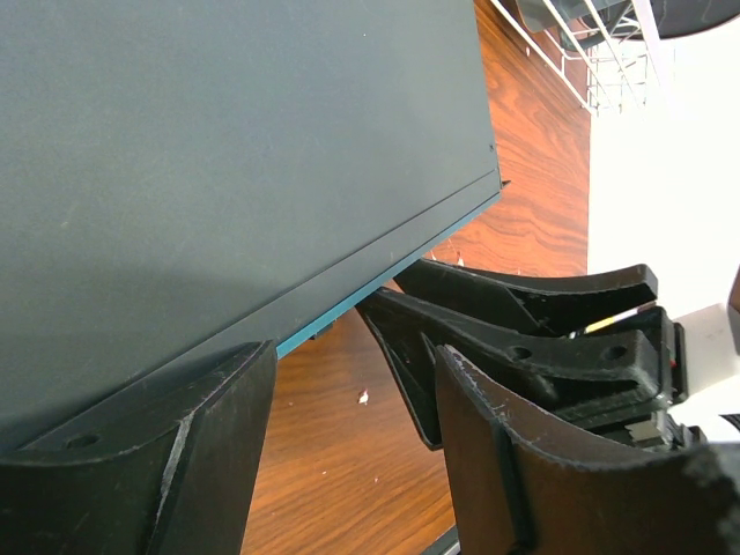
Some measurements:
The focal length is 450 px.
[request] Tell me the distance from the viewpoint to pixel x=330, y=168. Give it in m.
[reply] ~0.17 metres.
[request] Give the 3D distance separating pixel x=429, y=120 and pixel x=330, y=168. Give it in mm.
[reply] ~80 millimetres.
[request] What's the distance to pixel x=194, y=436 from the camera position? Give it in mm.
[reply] ~84 millimetres.
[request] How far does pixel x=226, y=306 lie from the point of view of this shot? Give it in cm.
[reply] ~14 centimetres.
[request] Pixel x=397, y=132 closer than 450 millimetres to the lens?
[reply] Yes.
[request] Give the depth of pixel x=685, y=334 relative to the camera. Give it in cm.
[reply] ~18 centimetres.
